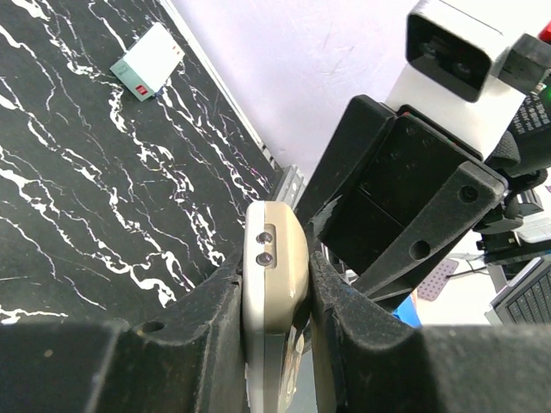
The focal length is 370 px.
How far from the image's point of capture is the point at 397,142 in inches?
7.35

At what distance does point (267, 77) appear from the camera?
712 millimetres

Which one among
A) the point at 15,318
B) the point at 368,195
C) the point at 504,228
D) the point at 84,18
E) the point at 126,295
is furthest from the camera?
the point at 84,18

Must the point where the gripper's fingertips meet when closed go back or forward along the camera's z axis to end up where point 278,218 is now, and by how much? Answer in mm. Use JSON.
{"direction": "back", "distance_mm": 28}

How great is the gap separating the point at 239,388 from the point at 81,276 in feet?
1.056

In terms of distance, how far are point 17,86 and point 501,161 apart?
43.3cm

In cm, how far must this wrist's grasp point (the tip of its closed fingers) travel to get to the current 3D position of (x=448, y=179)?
9.3

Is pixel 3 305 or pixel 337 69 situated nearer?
pixel 3 305

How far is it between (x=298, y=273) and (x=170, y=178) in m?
0.434

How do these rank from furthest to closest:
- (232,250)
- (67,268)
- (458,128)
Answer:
(232,250), (67,268), (458,128)

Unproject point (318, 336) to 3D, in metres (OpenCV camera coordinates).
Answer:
(0.011, 0.033, 0.094)

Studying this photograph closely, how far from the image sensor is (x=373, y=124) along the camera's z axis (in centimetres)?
17.9

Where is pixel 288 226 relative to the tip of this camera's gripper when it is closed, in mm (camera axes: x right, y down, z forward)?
(3, -13, -30)

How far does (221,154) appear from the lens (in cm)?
62.6

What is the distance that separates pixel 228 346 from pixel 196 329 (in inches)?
0.63

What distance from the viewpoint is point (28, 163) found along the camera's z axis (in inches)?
14.26

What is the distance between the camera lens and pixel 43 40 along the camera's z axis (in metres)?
0.413

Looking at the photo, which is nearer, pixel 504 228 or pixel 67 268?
pixel 504 228

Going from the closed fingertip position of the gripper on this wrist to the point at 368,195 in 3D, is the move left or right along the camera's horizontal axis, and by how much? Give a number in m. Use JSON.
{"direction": "right", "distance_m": 0.051}

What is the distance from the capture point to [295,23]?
2.096ft

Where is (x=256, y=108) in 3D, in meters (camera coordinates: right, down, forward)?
(-0.039, -0.198, 0.760)

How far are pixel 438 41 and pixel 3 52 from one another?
41.1 cm

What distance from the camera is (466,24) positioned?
0.470ft

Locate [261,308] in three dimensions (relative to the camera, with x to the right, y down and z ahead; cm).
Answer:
(-0.4, 2.8, 10.3)

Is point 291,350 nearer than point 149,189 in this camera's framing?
Yes

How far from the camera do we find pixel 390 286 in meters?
0.191

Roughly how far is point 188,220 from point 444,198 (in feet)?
1.319
